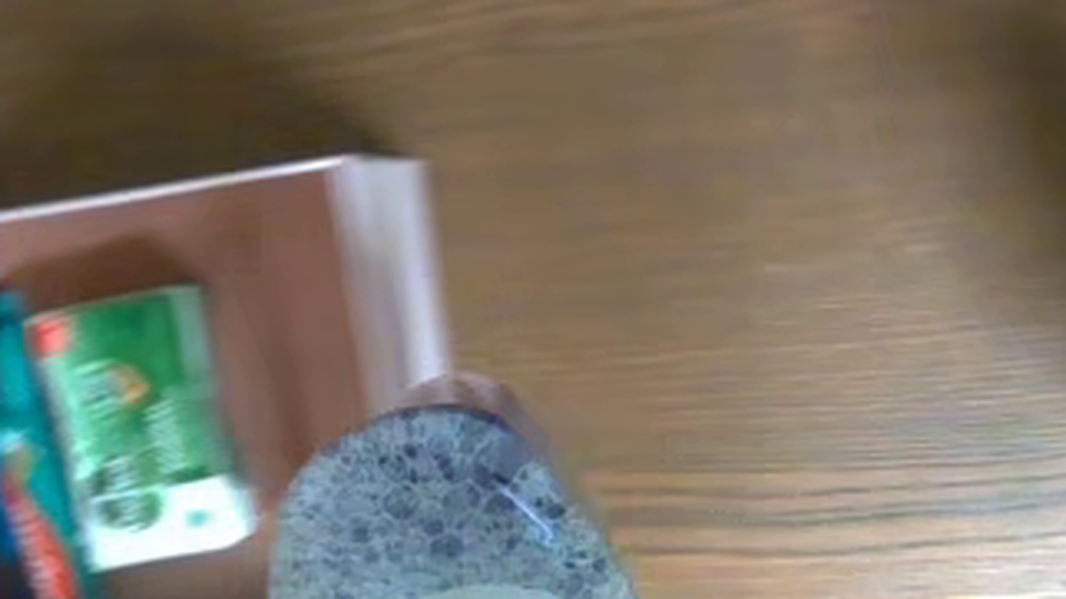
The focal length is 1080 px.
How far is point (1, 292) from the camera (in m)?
0.370
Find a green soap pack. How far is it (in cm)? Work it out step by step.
Position in the image: (163, 498)
Opposite edges: (111, 299), (174, 553)
Apparent size = sqrt((174 - 111)^2 + (553 - 299)^2) = 262 px
True size: about 8.5 cm
Distance = focal length * true size / apparent size = 1080 * 8.5 / 262 = 35.0 cm
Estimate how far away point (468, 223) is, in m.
0.347
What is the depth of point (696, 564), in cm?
35.3
